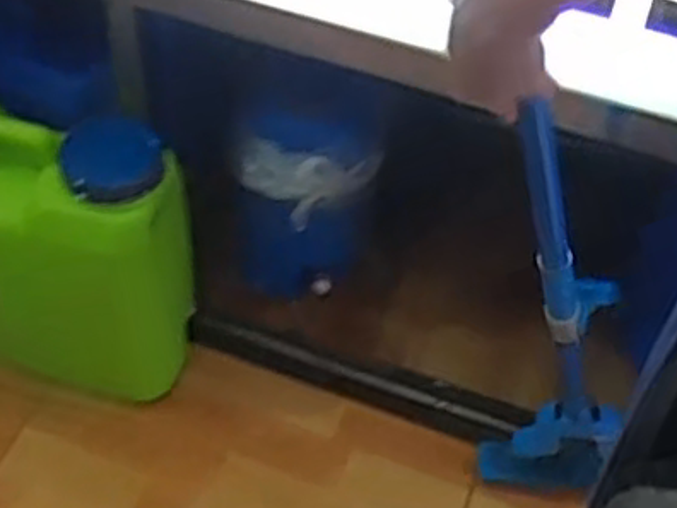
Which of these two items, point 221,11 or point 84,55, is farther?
point 84,55

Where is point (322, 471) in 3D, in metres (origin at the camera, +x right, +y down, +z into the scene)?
(-0.023, 0.301, 1.426)

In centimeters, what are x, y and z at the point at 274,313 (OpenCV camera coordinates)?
(-10.8, 10.0, 172.2)

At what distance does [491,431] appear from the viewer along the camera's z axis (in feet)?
4.789

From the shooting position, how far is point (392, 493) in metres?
1.402

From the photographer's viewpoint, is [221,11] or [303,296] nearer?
[221,11]

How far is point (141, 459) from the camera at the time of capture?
1429 mm

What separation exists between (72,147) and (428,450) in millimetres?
641

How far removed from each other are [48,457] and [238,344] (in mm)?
338

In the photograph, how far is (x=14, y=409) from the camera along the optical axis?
4.995 feet

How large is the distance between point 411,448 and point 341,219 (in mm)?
370

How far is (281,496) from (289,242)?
411mm

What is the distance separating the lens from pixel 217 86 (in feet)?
4.617

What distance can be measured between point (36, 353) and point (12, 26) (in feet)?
1.443

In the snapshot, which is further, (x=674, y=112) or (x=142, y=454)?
(x=142, y=454)

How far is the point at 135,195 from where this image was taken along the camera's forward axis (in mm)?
1209

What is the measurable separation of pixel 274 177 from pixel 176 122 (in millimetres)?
183

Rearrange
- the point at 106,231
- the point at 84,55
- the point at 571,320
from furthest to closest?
the point at 84,55 → the point at 106,231 → the point at 571,320

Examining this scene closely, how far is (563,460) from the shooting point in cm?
141.4

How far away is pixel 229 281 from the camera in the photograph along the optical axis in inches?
65.57

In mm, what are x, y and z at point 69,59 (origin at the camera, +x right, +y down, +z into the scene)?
(-350, -253, 1320)

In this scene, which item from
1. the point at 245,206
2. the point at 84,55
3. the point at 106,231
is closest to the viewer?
the point at 106,231

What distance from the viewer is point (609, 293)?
116.4 cm
